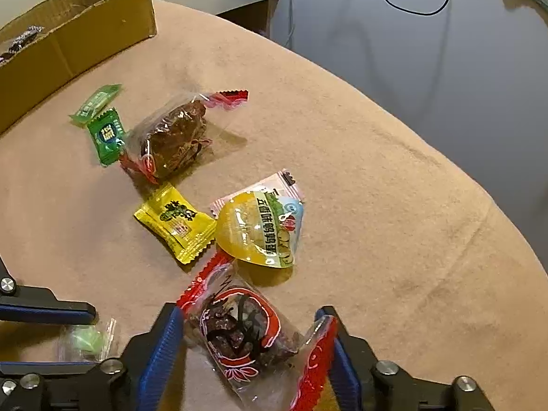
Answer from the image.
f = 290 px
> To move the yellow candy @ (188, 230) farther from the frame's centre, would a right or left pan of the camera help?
Right
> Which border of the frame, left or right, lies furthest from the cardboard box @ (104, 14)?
Right
